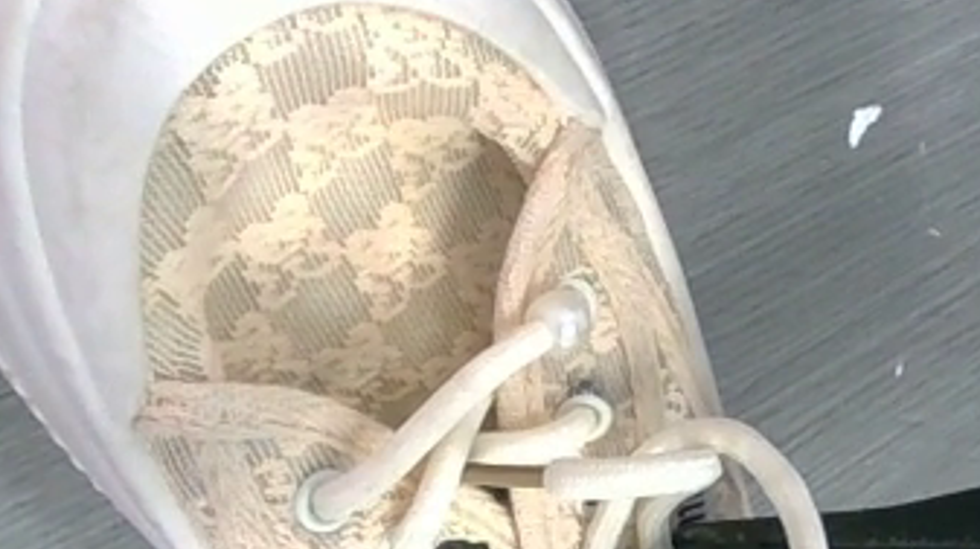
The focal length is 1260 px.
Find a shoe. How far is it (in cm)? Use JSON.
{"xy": [257, 161], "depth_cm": 15.6}
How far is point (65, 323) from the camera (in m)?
0.147
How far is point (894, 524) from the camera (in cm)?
18.4
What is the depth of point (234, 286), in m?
0.168
